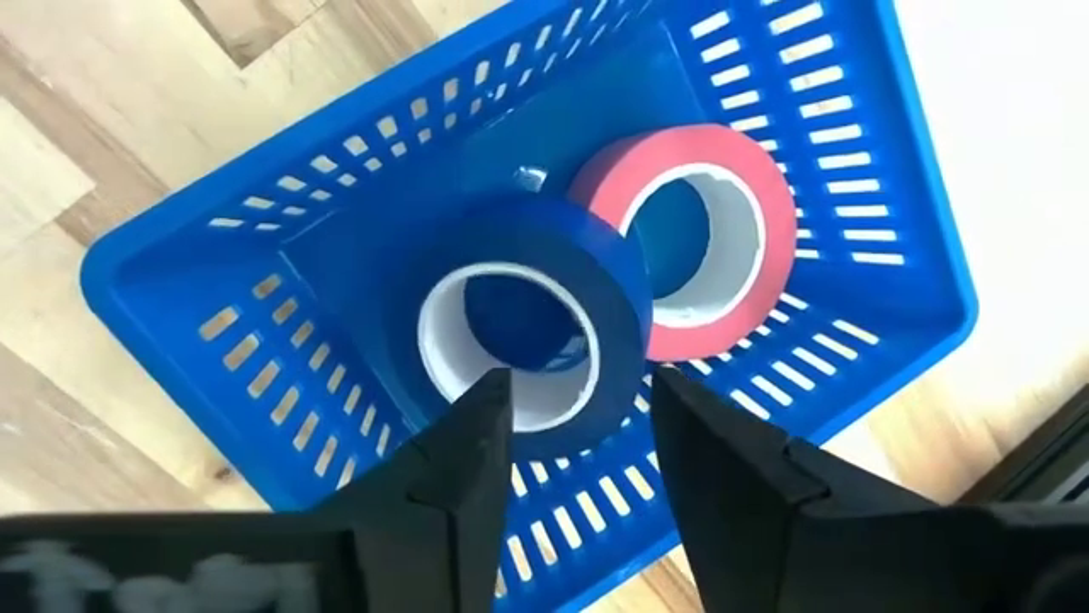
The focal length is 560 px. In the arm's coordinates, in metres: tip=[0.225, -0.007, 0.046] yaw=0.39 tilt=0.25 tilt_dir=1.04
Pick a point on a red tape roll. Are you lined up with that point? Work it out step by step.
Red tape roll: pixel (749, 194)
Going straight down, the gripper lands at: (545, 335)
Error right in the picture ≈ 0.051 m
Error up in the picture ≈ 0.038 m
Picture right, in the arm's axes = (cos(yaw), sin(yaw)) = (cos(0.39), sin(0.39)) = (0.925, 0.380)
Picture up, in the arm's axes = (-sin(yaw), cos(yaw)) = (-0.380, 0.925)
Move = error right × picture right + error up × picture up = 0.051 × (0.925, 0.380) + 0.038 × (-0.380, 0.925) = (0.033, 0.055) m
Goal = tip + move = (0.225, -0.007) + (0.033, 0.055) = (0.258, 0.048) m
Distance to move = √(0.033² + 0.055²) = 0.064 m
Lined up (within 0.02 m)? 0.064 ≥ 0.02, so no
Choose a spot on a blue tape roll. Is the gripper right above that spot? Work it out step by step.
Blue tape roll: pixel (587, 280)
Going straight down, the gripper lands at: (545, 335)
Error right in the picture ≈ 0.001 m
Error up in the picture ≈ 0.021 m
Picture right, in the arm's axes = (cos(yaw), sin(yaw)) = (cos(0.39), sin(0.39)) = (0.925, 0.380)
Picture up, in the arm's axes = (-sin(yaw), cos(yaw)) = (-0.380, 0.925)
Move = error right × picture right + error up × picture up = 0.001 × (0.925, 0.380) + 0.021 × (-0.380, 0.925) = (-0.007, 0.020) m
Goal = tip + move = (0.225, -0.007) + (-0.007, 0.020) = (0.218, 0.013) m
Distance to move = √((-0.007)² + 0.020²) = 0.021 m
Lined up (within 0.02 m)? 0.021 ≥ 0.02, so no
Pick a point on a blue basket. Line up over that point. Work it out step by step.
Blue basket: pixel (205, 280)
Going straight down, the gripper lands at: (545, 335)
Error right in the picture ≈ -0.076 m
Error up in the picture ≈ 0.022 m
Picture right, in the arm's axes = (cos(yaw), sin(yaw)) = (cos(0.39), sin(0.39)) = (0.925, 0.380)
Picture up, in the arm's axes = (-sin(yaw), cos(yaw)) = (-0.380, 0.925)
Move = error right × picture right + error up × picture up = -0.076 × (0.925, 0.380) + 0.022 × (-0.380, 0.925) = (-0.079, -0.009) m
Goal = tip + move = (0.225, -0.007) + (-0.079, -0.009) = (0.146, -0.016) m
Distance to move = √((-0.079)² + (-0.009)²) = 0.080 m
Lined up to begin with (within 0.02 m)? 0.080 ≥ 0.02, so no
